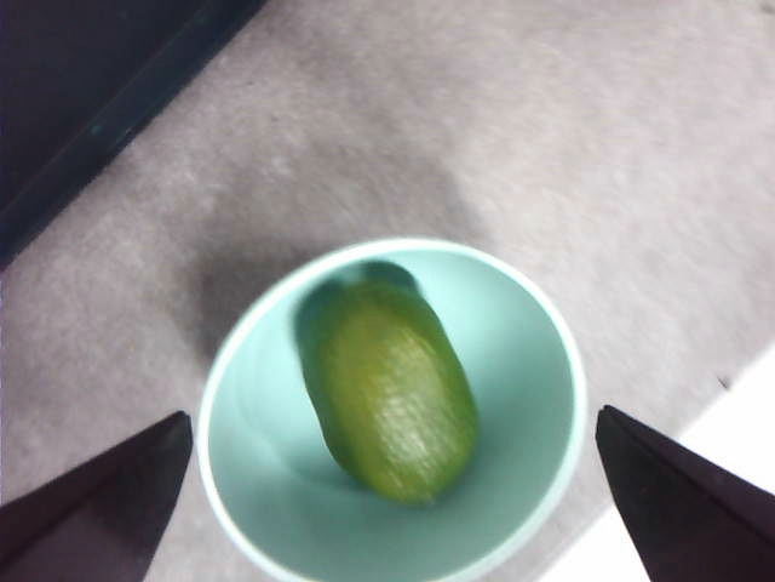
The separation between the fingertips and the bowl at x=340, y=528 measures 93 millimeters.
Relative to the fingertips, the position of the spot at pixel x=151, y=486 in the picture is lower.
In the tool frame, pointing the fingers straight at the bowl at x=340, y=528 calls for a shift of 21 millimeters left and 76 millimeters down.
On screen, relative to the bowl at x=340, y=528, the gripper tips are higher.
